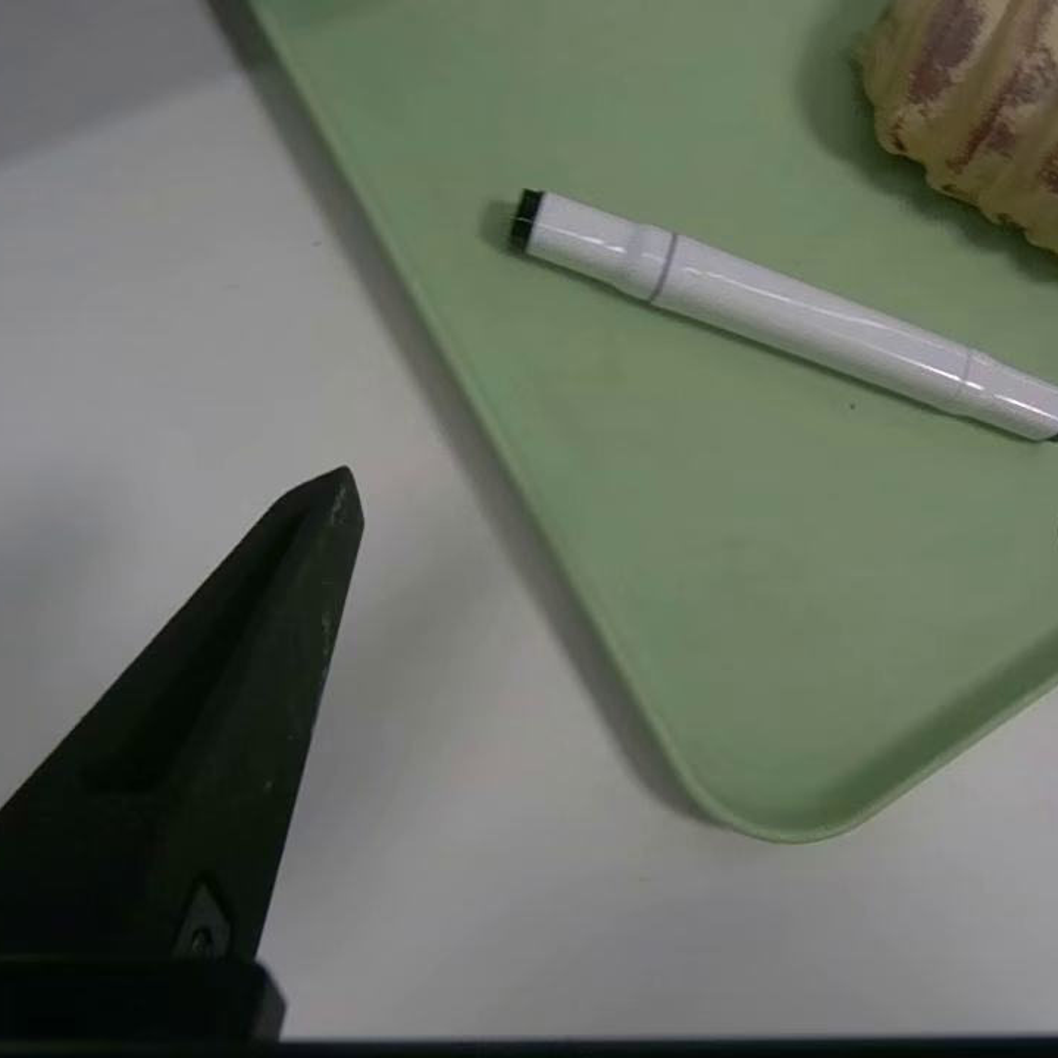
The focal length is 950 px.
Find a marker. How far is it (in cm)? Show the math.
Pixel: (792, 313)
Endpoints: (783, 354), (808, 285)
Span in the image = √((808 - 783)² + (354 - 285)²) = 73 px
Actual span ≈ 1.7 cm
Distance from the camera = focal length · actual span / span in the image = 950 · 1.7 / 73 = 22.1 cm
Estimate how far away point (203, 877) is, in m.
0.075
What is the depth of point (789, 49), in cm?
25.3
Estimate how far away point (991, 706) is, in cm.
24.2
